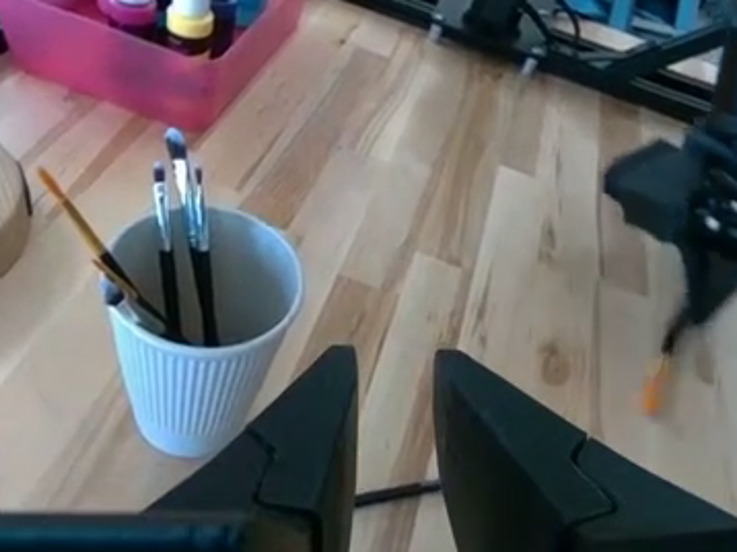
Question: Camera's-eye view: which sideways move, right or left, would carry the gripper clear of the cup seen at x=192, y=382?
Answer: Right

Question: Which side edge, right or left, would the cup seen at x=192, y=382 leave the frame through if it took the longest horizontal path out?
Answer: Right

